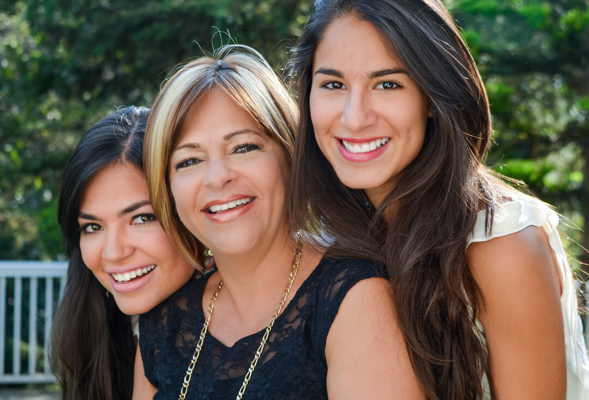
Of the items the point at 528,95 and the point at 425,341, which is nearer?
the point at 425,341

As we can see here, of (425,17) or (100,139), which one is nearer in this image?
(425,17)

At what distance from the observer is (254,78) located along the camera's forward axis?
2.52 metres

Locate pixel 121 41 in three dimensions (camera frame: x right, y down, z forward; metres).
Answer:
(-2.02, -1.86, 7.51)

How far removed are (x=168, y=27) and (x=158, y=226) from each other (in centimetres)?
469

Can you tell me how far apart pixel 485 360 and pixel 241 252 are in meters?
0.94

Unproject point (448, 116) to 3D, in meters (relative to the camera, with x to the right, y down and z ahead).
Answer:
(0.55, -0.30, 2.27)

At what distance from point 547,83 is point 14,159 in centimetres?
734

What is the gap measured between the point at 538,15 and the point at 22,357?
23.1 feet

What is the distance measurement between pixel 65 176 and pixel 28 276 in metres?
3.50

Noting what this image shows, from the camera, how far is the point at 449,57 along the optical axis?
7.38ft

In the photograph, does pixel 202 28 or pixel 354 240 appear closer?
pixel 354 240

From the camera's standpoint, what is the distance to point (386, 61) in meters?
2.23

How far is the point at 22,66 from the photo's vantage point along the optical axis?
795 cm

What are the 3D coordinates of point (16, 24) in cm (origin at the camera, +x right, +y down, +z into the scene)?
(-468, -296, 1079)

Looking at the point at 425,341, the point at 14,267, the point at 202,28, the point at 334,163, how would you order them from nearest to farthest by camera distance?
the point at 425,341 < the point at 334,163 < the point at 14,267 < the point at 202,28

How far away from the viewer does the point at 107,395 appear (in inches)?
118

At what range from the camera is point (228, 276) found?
258 cm

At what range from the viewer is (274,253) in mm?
2521

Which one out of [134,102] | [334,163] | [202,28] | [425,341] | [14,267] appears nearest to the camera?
[425,341]

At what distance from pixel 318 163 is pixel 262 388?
0.90 meters

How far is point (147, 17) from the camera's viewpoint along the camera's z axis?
23.4ft

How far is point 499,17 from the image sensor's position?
10.4 m
